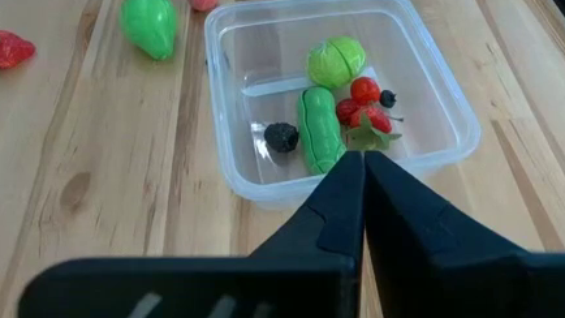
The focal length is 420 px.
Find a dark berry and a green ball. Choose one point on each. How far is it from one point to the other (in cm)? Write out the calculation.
Dark berry: pixel (280, 137), depth: about 32.3 cm
Green ball: pixel (336, 63), depth: about 35.5 cm
Gap in the image plane: about 7.3 cm
Depth gap = 35.5 - 32.3 = 3.2 cm
Total distance = sqrt(gap in the image plane^2 + depth gap^2) = sqrt(7.3^2 + 3.2^2) = 8.0 cm
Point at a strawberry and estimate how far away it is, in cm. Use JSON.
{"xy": [8, 50], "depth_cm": 35.0}
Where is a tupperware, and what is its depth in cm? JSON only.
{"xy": [443, 68], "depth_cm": 32.0}
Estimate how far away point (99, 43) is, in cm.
39.0
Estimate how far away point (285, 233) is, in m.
0.065
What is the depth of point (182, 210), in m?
0.301
